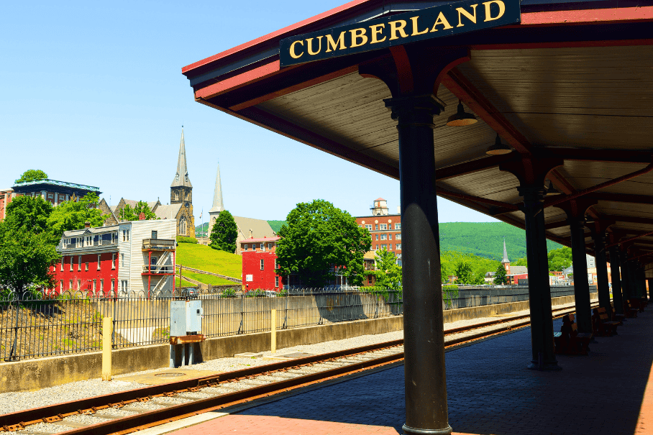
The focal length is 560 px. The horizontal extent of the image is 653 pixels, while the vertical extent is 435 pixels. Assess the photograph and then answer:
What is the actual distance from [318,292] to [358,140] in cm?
1253

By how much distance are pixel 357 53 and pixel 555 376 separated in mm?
8904

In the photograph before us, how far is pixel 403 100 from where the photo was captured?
7274 mm

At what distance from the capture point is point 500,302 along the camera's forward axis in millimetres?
48427

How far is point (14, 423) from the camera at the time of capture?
8.20 metres

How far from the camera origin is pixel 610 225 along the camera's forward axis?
24.7 m

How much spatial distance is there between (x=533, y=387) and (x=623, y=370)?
3783 mm

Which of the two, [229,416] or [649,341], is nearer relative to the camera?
[229,416]

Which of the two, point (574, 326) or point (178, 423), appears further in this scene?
point (574, 326)

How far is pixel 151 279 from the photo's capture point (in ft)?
231

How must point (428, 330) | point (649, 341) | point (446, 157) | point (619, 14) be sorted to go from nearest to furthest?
point (619, 14) < point (428, 330) < point (446, 157) < point (649, 341)

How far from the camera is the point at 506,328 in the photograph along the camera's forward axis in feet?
93.6

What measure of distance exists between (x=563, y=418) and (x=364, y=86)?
227 inches

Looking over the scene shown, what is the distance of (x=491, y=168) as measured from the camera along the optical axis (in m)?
14.3

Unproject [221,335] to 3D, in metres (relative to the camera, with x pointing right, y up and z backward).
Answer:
(-3.26, -3.68, -17.40)

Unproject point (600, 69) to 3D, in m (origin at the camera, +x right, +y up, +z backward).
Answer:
(3.53, 1.91, -7.17)

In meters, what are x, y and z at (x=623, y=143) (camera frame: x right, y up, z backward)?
(5.91, 1.48, -11.09)

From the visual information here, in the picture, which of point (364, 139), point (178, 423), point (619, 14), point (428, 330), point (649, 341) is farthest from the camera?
point (649, 341)

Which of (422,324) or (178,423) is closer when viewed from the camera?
(422,324)

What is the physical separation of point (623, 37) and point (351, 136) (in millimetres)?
5762

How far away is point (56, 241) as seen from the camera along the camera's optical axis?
76.4 metres

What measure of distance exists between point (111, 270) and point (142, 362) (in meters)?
59.4

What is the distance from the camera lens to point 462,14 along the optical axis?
633cm
